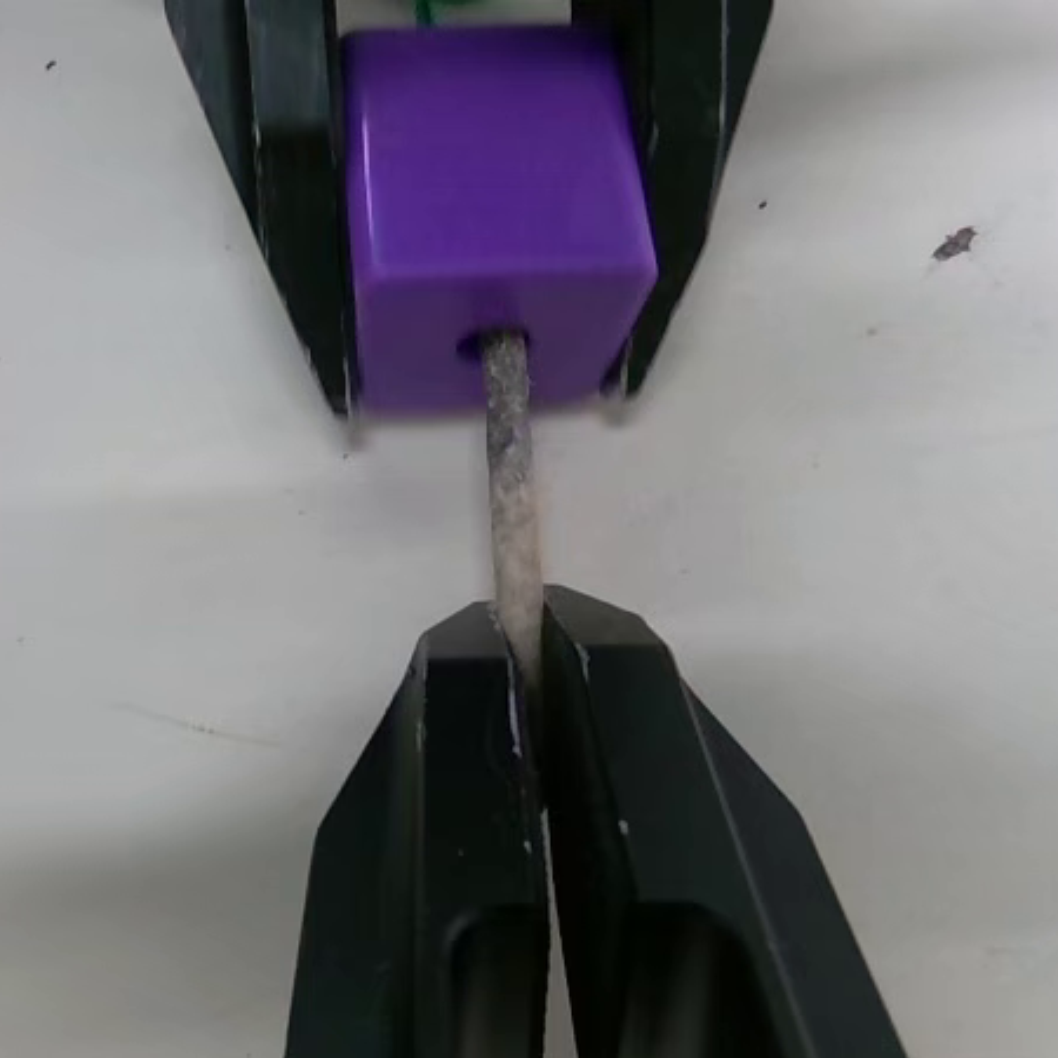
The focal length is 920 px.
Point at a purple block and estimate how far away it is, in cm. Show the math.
Pixel: (494, 189)
Edge pixels: (348, 224), (644, 206)
Apparent size = √((644 − 348)² + (224 − 206)²) = 297 px
Actual size ≈ 2.9 cm
Distance = focal length × actual size / apparent size = 920 × 2.9 / 297 = 9.0 cm
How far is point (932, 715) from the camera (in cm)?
10.2
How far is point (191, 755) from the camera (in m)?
0.101
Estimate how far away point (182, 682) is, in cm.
10.3
